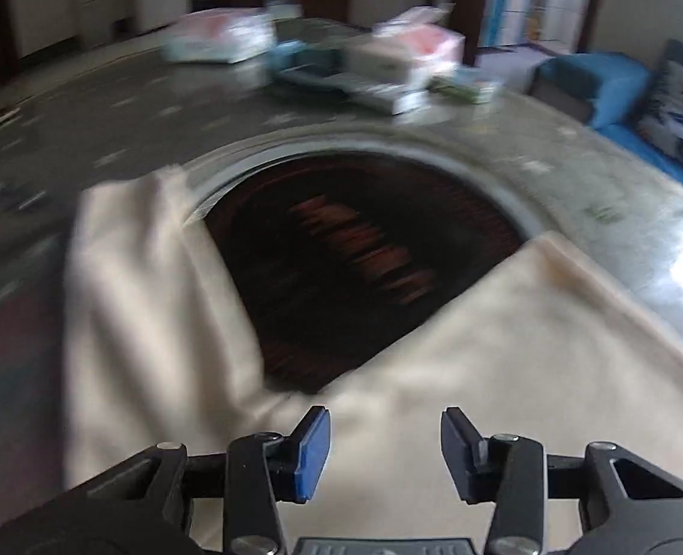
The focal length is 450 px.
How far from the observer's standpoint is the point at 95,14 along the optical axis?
3230 millimetres

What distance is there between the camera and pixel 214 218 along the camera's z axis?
0.295 m

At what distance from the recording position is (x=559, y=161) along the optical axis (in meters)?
0.366

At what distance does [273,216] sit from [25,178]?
10.76 inches

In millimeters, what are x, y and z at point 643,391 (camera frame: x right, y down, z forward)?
(160, 58, 191)

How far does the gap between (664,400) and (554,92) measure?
3.879ft

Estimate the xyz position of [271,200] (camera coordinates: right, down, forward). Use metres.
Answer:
(-0.050, -0.054, 0.309)

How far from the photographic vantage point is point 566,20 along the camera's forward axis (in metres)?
3.345

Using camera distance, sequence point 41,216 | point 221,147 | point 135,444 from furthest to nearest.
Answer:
point 221,147 → point 41,216 → point 135,444

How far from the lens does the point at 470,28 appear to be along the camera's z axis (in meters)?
2.211

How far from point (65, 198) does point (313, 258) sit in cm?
22.5

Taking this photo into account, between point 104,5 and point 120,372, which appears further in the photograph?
point 104,5

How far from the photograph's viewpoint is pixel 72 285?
0.242 metres

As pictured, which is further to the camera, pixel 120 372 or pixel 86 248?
pixel 86 248

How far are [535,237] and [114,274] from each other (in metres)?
0.272

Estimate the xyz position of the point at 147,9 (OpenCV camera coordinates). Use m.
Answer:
(-1.825, -2.467, 3.270)

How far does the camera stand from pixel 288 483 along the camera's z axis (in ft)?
0.310

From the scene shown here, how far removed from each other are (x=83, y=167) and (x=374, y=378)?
1.075 ft

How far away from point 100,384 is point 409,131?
322 mm

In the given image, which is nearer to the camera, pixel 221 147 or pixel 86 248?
pixel 86 248

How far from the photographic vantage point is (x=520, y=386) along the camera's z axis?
7.73 inches

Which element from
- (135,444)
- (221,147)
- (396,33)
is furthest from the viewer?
(396,33)

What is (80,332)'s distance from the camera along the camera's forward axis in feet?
0.701
